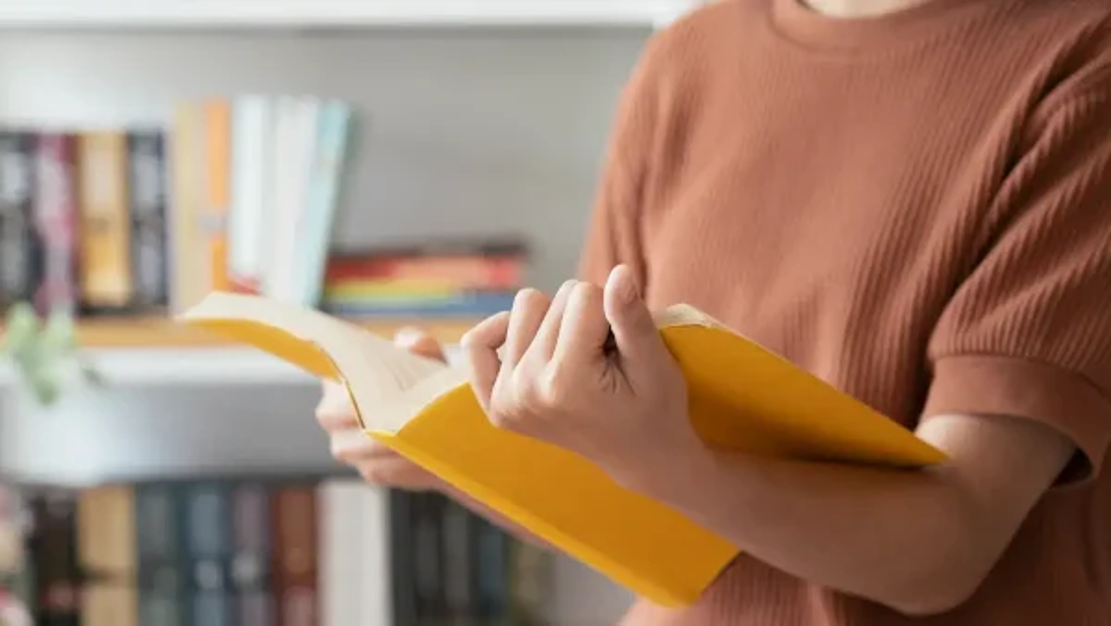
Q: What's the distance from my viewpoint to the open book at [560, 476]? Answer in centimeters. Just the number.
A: 83.5
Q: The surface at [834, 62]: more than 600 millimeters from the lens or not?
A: yes
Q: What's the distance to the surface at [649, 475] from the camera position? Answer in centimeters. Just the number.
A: 75.1
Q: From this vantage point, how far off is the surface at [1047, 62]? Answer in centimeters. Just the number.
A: 86.9
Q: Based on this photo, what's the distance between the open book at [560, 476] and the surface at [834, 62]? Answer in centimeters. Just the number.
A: 24.8
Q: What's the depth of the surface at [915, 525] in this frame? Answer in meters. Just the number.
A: 0.790
